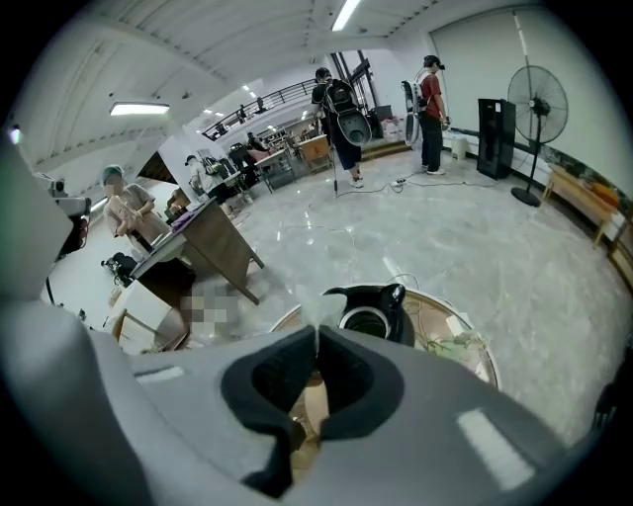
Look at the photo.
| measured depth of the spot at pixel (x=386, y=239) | 45 in |
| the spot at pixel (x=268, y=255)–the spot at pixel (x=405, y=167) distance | 100 in |
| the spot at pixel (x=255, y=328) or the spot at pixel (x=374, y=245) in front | The spot at pixel (x=255, y=328) |
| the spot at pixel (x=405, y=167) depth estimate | 83 in |
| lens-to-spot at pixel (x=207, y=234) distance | 31 in |
